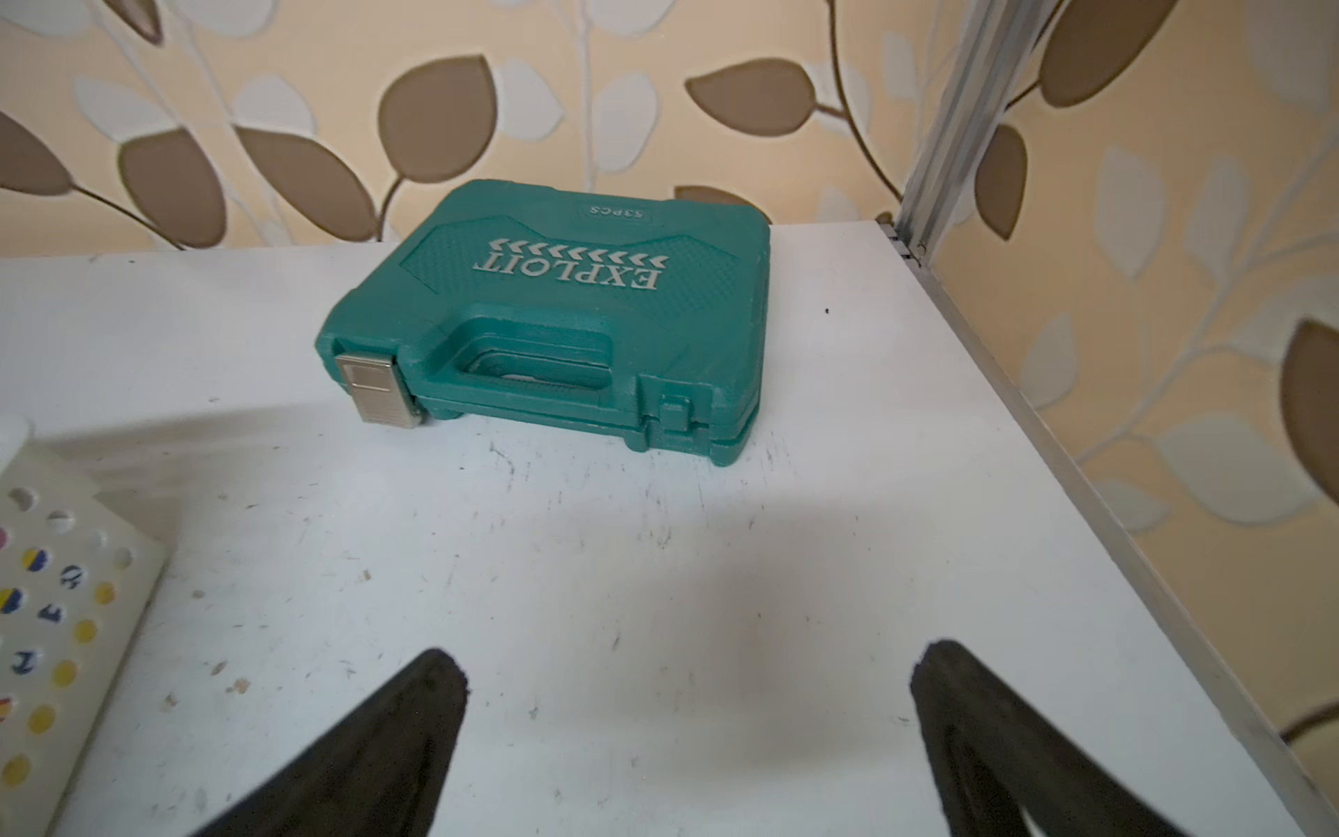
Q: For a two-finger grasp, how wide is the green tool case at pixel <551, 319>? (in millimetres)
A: 241 millimetres
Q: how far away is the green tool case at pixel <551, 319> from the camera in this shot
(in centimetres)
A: 26.2 centimetres
